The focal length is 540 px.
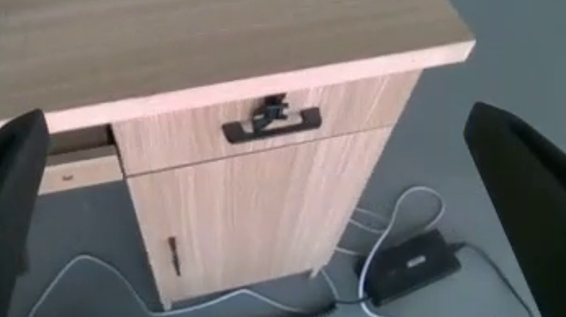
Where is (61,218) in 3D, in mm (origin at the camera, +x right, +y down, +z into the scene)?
(-494, 133, 1120)

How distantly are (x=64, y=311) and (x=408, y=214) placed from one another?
2.579 feet

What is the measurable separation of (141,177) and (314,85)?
22.1cm

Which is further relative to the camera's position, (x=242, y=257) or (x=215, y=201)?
(x=242, y=257)

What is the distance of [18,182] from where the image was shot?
96 mm

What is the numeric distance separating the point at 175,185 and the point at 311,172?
0.589 feet

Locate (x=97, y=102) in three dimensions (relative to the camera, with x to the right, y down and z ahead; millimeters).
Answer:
(-164, -50, 447)

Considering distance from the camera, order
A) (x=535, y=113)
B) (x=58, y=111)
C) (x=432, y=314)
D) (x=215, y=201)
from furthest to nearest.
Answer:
(x=535, y=113) → (x=432, y=314) → (x=215, y=201) → (x=58, y=111)

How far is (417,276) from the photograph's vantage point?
115.3 cm

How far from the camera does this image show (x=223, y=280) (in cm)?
94.0

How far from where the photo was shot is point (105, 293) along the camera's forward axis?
1050mm

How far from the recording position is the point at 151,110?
46.8 centimetres

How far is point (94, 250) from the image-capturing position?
1089 mm

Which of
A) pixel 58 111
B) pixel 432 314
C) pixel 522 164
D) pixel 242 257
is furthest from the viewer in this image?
pixel 432 314

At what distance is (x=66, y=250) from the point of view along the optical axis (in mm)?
1082

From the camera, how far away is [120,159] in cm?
54.9

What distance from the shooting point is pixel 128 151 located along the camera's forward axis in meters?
0.53

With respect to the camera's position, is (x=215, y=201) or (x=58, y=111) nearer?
(x=58, y=111)

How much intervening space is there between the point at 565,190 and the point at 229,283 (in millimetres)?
910

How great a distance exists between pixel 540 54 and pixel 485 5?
8.89 inches

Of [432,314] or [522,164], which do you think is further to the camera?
[432,314]

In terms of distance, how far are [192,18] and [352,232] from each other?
81.2cm

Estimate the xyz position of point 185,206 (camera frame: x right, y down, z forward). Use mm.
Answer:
(-128, 62, 673)
